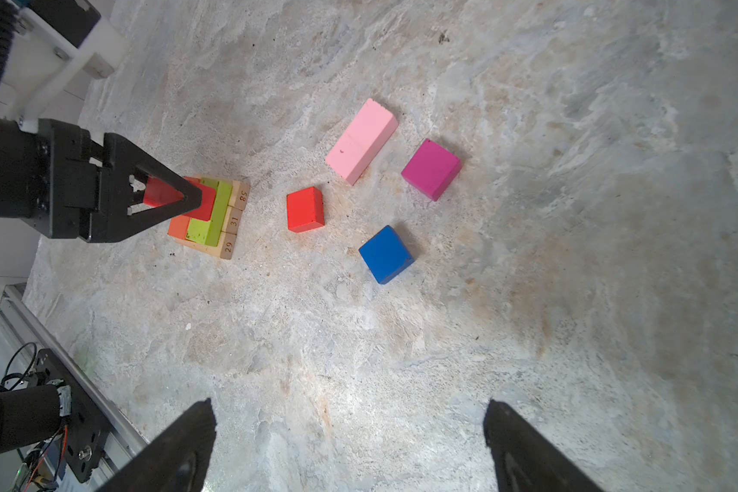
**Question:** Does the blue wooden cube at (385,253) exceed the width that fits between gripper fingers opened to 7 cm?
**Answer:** No.

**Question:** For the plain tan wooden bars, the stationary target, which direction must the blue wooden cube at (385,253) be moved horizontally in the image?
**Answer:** Left.

